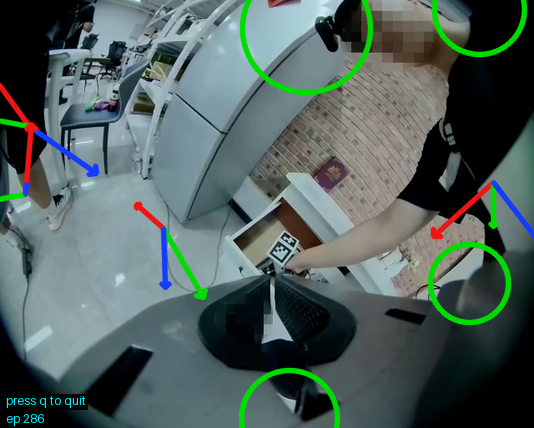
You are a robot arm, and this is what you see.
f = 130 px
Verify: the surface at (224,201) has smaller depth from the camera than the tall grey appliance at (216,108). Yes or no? No.
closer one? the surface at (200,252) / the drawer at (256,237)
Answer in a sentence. It's the drawer at (256,237).
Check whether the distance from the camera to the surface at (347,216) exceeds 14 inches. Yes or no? Yes.
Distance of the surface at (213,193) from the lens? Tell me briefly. Approximately 32 inches.
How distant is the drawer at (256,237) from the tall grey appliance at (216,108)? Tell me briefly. About 22 inches, straight-line.
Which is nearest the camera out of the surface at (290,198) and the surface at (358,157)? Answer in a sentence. The surface at (290,198) is nearer.
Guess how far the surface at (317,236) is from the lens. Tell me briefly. Looks like 19 inches.
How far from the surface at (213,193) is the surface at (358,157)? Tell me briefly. About 41 inches, straight-line.
